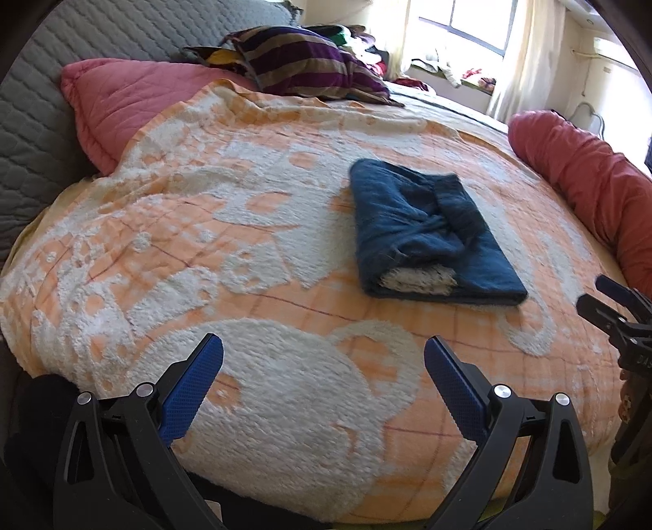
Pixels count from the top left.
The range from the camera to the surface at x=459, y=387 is 76 millimetres.
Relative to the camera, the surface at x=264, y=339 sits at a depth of 167 millimetres.
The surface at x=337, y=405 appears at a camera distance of 142 millimetres.
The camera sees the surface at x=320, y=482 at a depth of 112 millimetres.
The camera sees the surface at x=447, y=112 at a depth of 902 millimetres.
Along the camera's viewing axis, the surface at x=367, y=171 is 264 millimetres out.
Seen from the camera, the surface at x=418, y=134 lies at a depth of 525 millimetres.
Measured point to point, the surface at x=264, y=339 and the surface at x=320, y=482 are 105 millimetres apart.
